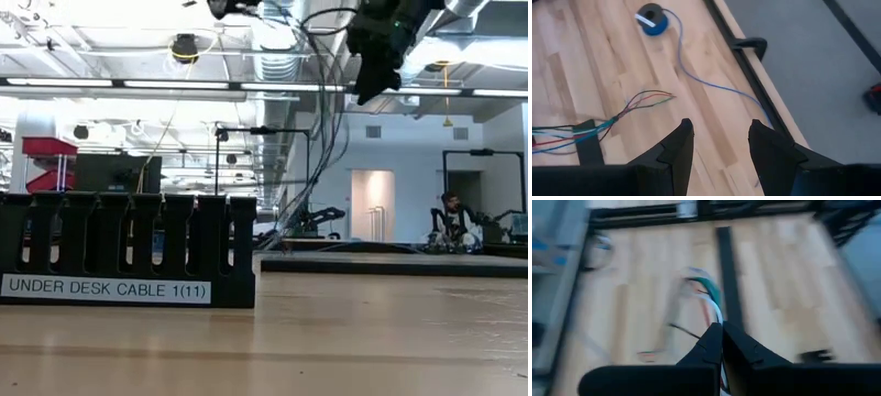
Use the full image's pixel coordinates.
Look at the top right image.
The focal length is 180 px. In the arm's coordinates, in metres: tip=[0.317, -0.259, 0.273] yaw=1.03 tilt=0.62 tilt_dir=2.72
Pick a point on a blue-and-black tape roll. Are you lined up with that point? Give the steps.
Blue-and-black tape roll: at (653, 20)
Going straight down, the gripper lands at: (721, 139)
Gap right in the picture: about -0.154 m
Gap up in the picture: about 0.272 m
Picture right, in the arm's axes = (cos(yaw), sin(yaw)) = (cos(1.03), sin(1.03)) = (0.515, 0.857)
Picture up, in the arm's axes = (-sin(yaw), cos(yaw)) = (-0.857, 0.515)
Move = gap right * picture right + gap up * picture up = -0.154 * (0.515, 0.857) + 0.272 * (-0.857, 0.515) = (-0.312, 0.008) m
Goal = tip + move = (0.317, -0.259) + (-0.312, 0.008) = (0.005, -0.251) m
Distance to move = sqrt((-0.312)^2 + 0.008^2) = 0.312 m
Lined up (within 0.02 m)? 0.312 >= 0.02, so no
